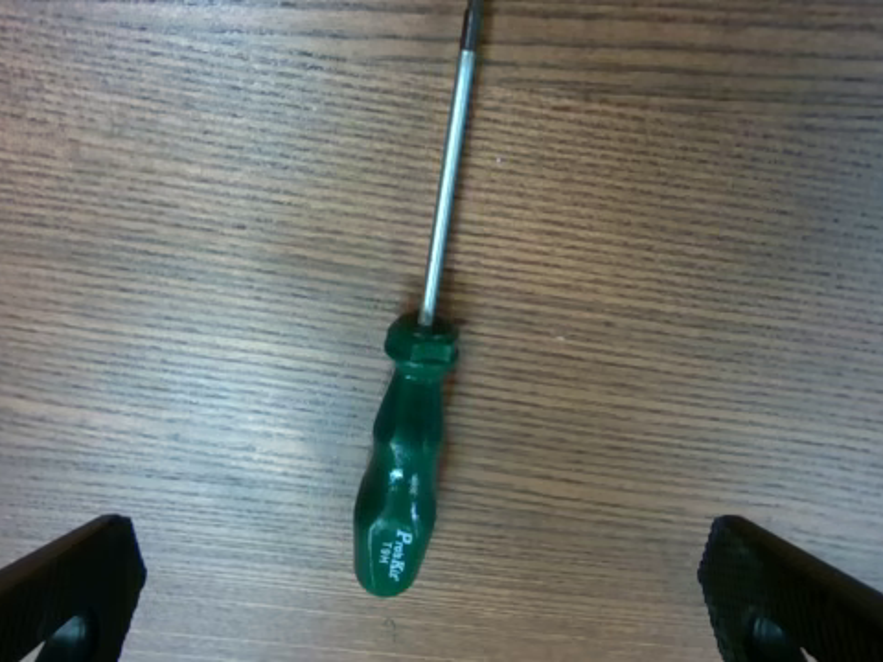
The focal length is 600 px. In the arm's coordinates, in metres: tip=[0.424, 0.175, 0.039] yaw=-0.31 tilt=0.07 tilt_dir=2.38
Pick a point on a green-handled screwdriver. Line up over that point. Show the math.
Green-handled screwdriver: at (398, 488)
Going straight down, the gripper lands at: (434, 416)
Gap right in the image ≈ -0.008 m
Gap up in the image ≈ -0.017 m
Image right, in the arm's axes = (cos(yaw), sin(yaw)) = (cos(-0.31), sin(-0.31)) = (0.952, -0.305)
Image up, in the arm's axes = (-sin(yaw), cos(yaw)) = (0.305, 0.952)
Move = gap right × image right + gap up × image up = -0.008 × (0.952, -0.305) + (-0.017) × (0.305, 0.952) = (-0.013, -0.014) m
Target = tip + move = (0.424, 0.175) + (-0.013, -0.014) = (0.411, 0.161) m
Length of the move = √((-0.013)² + (-0.014)²) = 0.019 m
Lined up before the move (within 0.02 m)? 0.019 < 0.02, so yes
